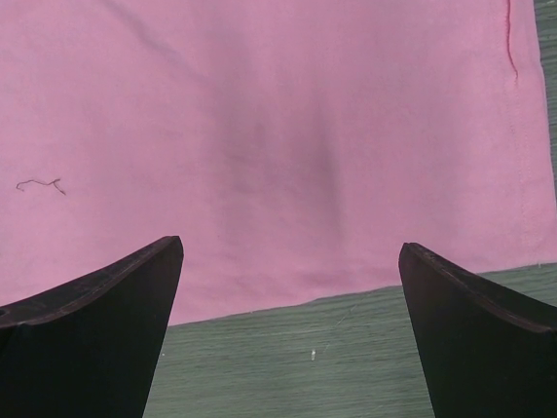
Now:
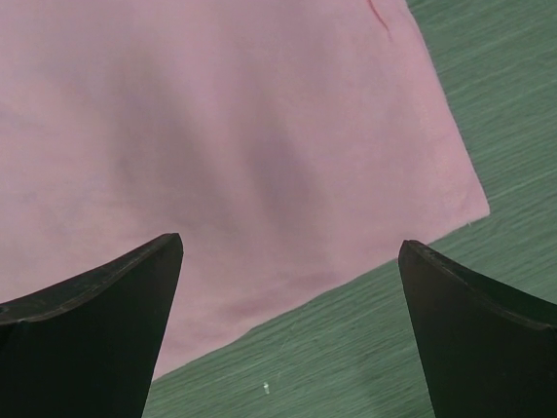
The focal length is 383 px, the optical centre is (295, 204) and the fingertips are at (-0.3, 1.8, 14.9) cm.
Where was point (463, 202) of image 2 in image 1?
[539, 244]
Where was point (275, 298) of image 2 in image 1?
[346, 278]
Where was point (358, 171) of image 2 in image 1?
[452, 189]
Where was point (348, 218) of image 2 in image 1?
[429, 228]
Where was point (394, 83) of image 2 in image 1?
[508, 122]
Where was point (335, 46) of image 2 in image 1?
[466, 77]
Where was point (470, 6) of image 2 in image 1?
out of view
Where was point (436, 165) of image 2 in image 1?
[524, 204]
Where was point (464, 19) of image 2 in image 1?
out of view
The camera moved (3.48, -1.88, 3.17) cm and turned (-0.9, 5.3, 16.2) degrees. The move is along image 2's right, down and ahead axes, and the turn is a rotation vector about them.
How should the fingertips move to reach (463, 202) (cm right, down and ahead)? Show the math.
Same point in image 1: (539, 244)
Lens distortion: small
Corrected for the turn = (539, 244) rotated by (0.9, -5.3, -16.2) degrees = (493, 175)
Shift in x = 493 - 463 = 30 px
Pixels from centre = 493 - 295 = 198 px
Depth = (focal length · move right - pixels from centre · move ahead) / shift = (383 · 3.48 - 198 · 3.17) / 30 = (1332.84 - 627.66) / 30 = 705.18 / 30 = 23.5 cm
Right of the camera = (x - centre x) · depth / focal length = (463 - 295) · 23.5 / 383 = 10.3 cm
Down from the camera = (y - centre y) · depth / focal length = (202 - 204) · 23.5 / 383 = -0.1 cm
From the fingertips = (right, down, depth) - fingertips = (10.3, -0.1, 23.5) - (-0.3, 1.8, 14.9) = (10.6, -1.9, 8.6) cm
Between the fingers? no
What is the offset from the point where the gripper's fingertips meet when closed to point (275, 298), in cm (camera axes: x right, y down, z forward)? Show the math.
Same point in image 1: (346, 278)
Lens distortion: small
Corrected for the turn = (346, 278) rotated by (0.9, -5.3, -16.2) degrees = (328, 259)
Shift in x = 328 - 275 = 53 px
Pixels from centre = 328 - 295 = 33 px
Depth = (focal length · move right - pixels from centre · move ahead) / shift = (383 · 3.48 - 33 · 3.17) / 53 = (1332.84 - 104.61) / 53 = 1228.23 / 53 = 23.2 cm
Right of the camera = (x - centre x) · depth / focal length = (275 - 295) · 23.2 / 383 = -1.2 cm
Down from the camera = (y - centre y) · depth / focal length = (298 - 204) · 23.2 / 383 = 5.7 cm
From the fingertips = (right, down, depth) - fingertips = (-1.2, 5.7, 23.2) - (-0.3, 1.8, 14.9) = (-0.9, 3.9, 8.3) cm
Between the fingers? no
